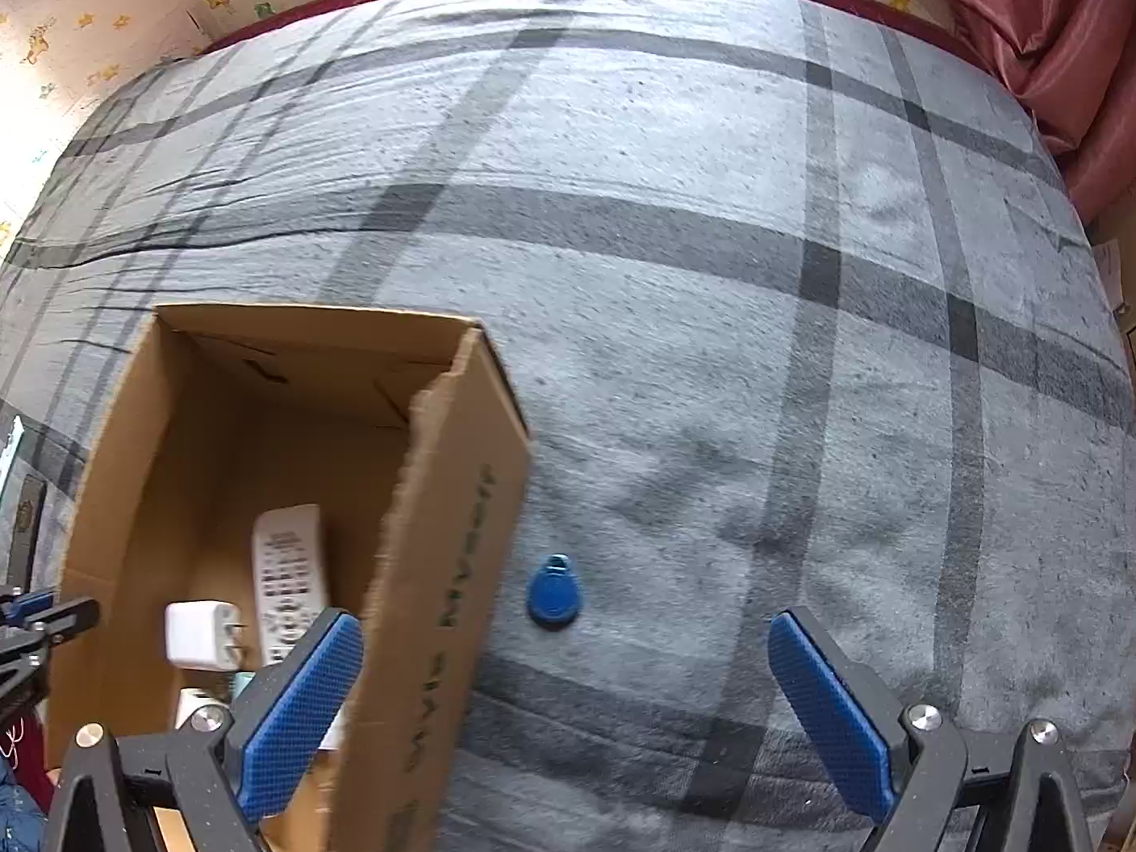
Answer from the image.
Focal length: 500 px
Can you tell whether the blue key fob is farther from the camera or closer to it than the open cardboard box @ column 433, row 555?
farther
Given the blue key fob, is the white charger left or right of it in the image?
left
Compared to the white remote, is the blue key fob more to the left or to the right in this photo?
right
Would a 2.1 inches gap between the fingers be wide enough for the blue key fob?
yes
